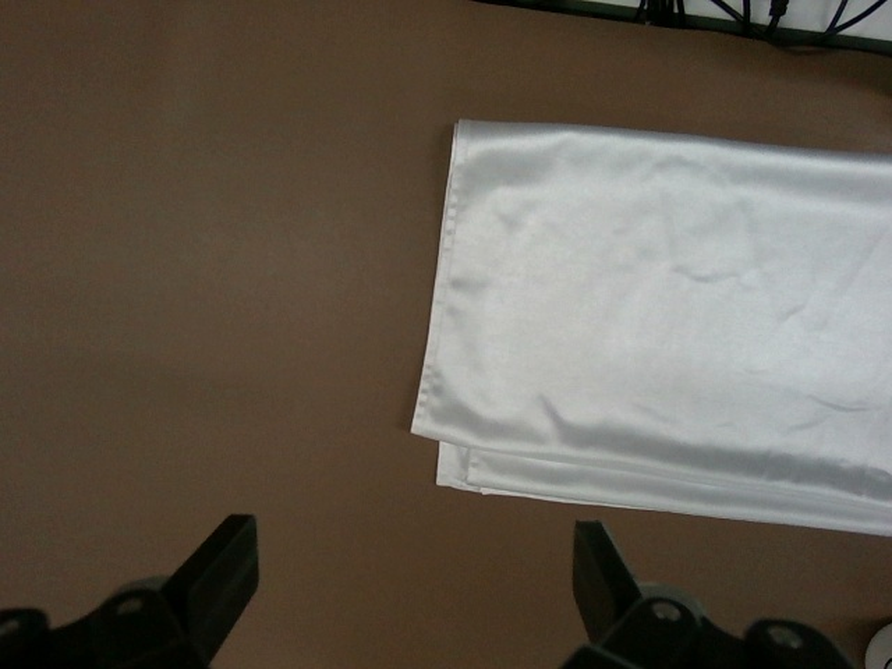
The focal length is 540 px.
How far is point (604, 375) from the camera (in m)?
0.525
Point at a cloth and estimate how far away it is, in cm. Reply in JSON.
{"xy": [661, 335], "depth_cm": 52.2}
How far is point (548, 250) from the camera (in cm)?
52.4
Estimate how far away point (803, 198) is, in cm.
50.9
